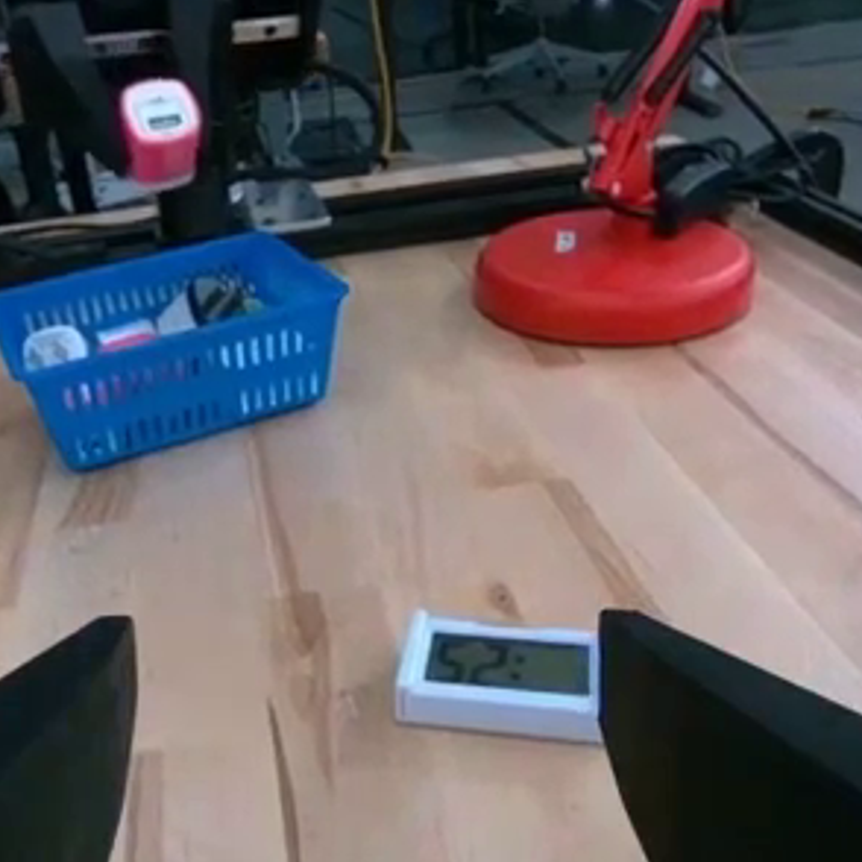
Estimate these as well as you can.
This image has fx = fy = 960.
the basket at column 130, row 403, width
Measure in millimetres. 139
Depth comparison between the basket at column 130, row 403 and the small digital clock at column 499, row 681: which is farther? basket
